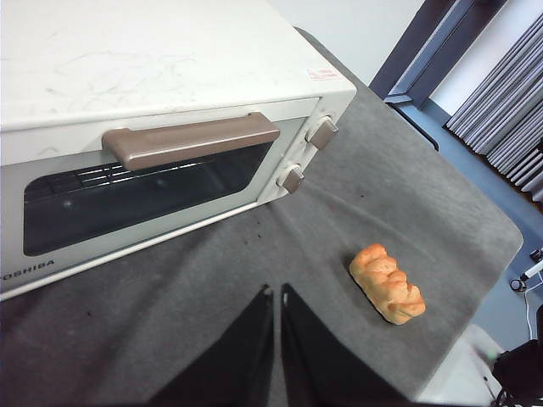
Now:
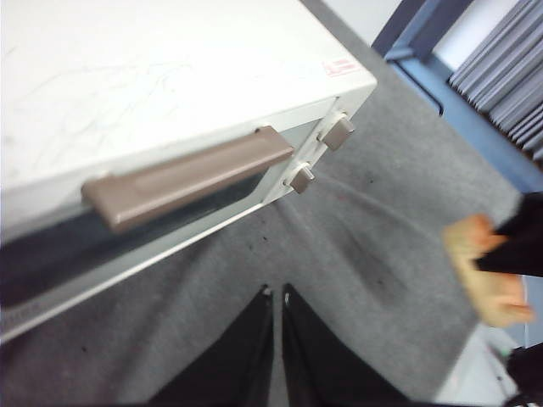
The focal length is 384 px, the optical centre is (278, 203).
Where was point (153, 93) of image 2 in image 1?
[163, 74]
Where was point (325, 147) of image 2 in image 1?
[313, 149]
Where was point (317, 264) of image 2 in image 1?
[308, 261]
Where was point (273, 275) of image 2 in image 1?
[266, 268]
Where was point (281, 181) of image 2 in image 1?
[274, 179]
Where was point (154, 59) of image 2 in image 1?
[166, 51]
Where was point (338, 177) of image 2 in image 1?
[330, 189]
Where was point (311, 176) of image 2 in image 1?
[301, 176]
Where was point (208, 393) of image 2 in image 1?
on the gripper
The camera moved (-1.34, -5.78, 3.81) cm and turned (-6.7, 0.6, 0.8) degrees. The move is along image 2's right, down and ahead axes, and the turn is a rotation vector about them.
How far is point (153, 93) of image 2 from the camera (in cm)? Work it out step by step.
In image 1: (163, 74)
Lens distortion: small
Without the rotation = (163, 74) rotated by (6.7, -0.6, -0.8) degrees = (151, 23)
Parallax in y = 23 - 93 = -70 px
Pixels from centre = 23 - 203 = -180 px
Depth = (focal length * move down - pixels from centre * move ahead) / parallax = (384 * (-5.78) - (-180) * 3.81) / (-70) = (-2219.52 - (-685.8)) / (-70) = -1533.72 / (-70) = 21.9 cm
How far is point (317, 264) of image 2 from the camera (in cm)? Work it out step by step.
In image 1: (308, 261)
Lens distortion: small
Without the rotation = (308, 261) rotated by (6.7, -0.6, -0.8) degrees = (304, 215)
Parallax in y = 215 - 264 = -49 px
Pixels from centre = 215 - 203 = 12 px
Depth = (focal length * move down - pixels from centre * move ahead) / parallax = (384 * (-5.78) - 12 * 3.81) / (-49) = (-2219.52 - 45.72) / (-49) = -2265.24 / (-49) = 46.2 cm
